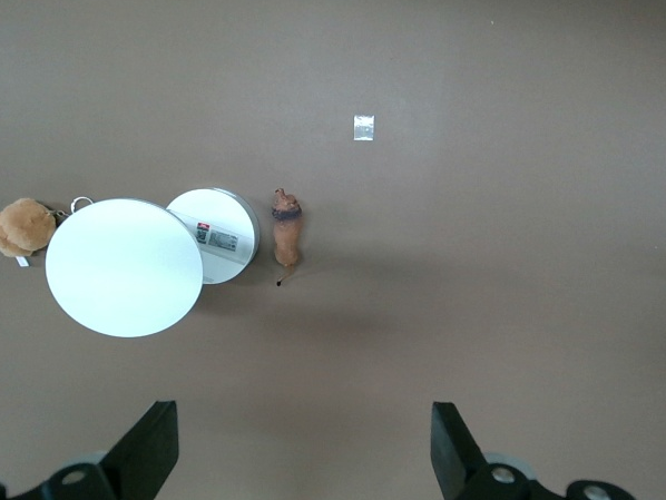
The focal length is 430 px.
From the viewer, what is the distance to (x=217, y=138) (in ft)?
1.741

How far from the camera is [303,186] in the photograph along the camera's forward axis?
1.782 ft

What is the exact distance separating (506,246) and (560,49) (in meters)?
0.245

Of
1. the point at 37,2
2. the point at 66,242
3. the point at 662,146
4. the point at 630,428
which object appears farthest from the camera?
the point at 630,428

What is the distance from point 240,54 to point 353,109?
0.151m

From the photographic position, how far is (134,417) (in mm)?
602

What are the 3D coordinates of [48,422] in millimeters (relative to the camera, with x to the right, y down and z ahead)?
(-401, 243, 603)

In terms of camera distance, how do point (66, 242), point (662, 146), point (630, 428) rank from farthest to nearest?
point (630, 428)
point (662, 146)
point (66, 242)

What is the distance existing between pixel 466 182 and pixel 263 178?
0.255 m

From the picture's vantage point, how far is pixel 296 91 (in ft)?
1.709

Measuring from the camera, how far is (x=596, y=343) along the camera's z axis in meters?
0.583

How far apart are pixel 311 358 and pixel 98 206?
34.8 cm

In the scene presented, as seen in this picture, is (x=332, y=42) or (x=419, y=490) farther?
(x=419, y=490)

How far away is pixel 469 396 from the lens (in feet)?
1.957

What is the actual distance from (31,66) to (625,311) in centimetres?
81.6

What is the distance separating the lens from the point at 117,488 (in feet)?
0.360

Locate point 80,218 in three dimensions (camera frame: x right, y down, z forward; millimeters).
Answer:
(-193, -24, 328)

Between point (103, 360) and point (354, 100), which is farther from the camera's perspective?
point (103, 360)

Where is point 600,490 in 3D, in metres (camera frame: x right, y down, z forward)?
(0.059, 0.053, 0.095)

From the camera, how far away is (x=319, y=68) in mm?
516

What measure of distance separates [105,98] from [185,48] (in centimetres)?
11.6

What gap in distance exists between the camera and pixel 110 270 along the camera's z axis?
1.126ft

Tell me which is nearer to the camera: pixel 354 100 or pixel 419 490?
pixel 354 100
